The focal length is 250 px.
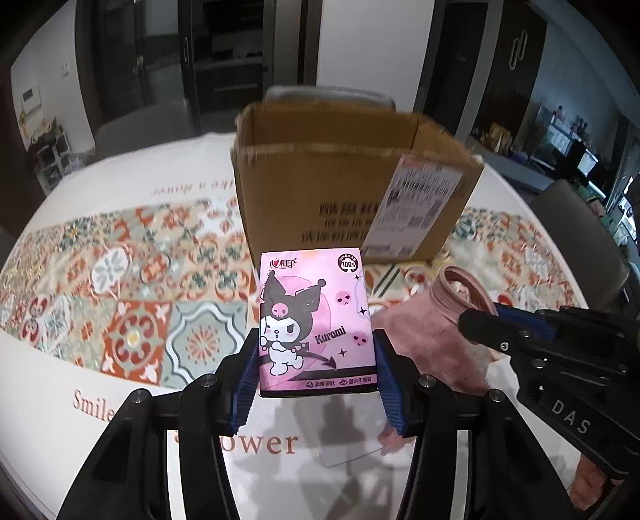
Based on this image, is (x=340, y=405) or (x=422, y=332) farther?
(x=422, y=332)

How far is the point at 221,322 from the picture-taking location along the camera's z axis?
238mm

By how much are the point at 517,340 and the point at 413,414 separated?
0.076 m

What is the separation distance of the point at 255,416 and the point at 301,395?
134 mm

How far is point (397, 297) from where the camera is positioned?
0.890 feet

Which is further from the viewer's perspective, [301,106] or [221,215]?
[221,215]

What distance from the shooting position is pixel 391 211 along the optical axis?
0.222m

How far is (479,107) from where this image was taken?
64.68 inches

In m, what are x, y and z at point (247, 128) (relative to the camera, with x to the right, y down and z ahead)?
(-0.073, -0.152, 0.221)

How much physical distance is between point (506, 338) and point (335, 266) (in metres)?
0.097

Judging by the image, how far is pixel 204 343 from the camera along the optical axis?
223 mm

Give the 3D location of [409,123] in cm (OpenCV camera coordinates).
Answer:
(12.8, -20.5, 27.6)

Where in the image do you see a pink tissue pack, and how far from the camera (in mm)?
(316, 324), 101 mm

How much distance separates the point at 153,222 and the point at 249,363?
358mm

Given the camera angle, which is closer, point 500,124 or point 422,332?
point 422,332

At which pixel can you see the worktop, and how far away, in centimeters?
[132, 320], 22.6 centimeters

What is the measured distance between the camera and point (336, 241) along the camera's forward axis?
247 millimetres

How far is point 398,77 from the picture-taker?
39.40 inches

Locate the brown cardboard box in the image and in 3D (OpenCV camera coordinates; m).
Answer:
(352, 188), at (0.030, -0.069, 0.195)

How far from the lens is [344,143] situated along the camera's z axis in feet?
0.977
